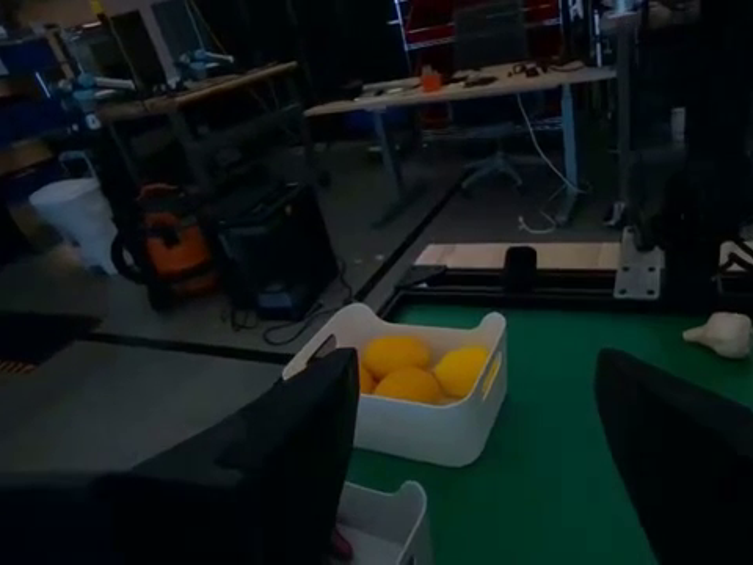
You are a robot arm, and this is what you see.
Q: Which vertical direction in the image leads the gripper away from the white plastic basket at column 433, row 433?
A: Up.
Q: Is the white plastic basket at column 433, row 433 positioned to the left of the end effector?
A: Yes.
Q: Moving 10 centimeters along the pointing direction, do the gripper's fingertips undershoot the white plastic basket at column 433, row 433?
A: Yes.
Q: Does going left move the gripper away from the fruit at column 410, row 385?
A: No.
